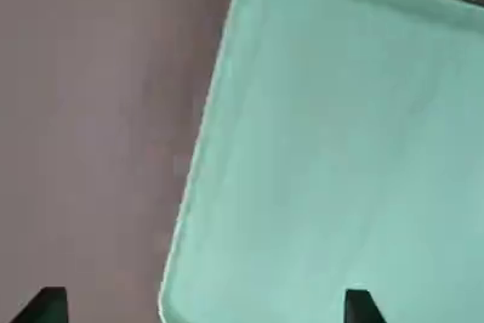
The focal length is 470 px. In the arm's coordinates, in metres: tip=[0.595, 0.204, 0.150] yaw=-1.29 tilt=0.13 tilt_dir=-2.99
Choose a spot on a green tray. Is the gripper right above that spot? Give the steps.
Green tray: pixel (400, 208)
Spot straight below the gripper: (228, 164)
Gap right in the image: about 0.110 m
Gap up in the image: about -0.029 m
Image right, in the arm's axes = (cos(yaw), sin(yaw)) = (cos(-1.29), sin(-1.29)) = (0.277, -0.961)
Image up, in the arm's axes = (-sin(yaw), cos(yaw)) = (0.961, 0.277)
Move = gap right * image right + gap up * image up = 0.110 * (0.277, -0.961) + (-0.029) * (0.961, 0.277) = (0.003, -0.114) m
Goal = tip + move = (0.595, 0.204) + (0.003, -0.114) = (0.598, 0.090) m
Distance to move = sqrt(0.003^2 + (-0.114)^2) = 0.114 m
Lined up (within 0.02 m)? 0.114 >= 0.02, so no
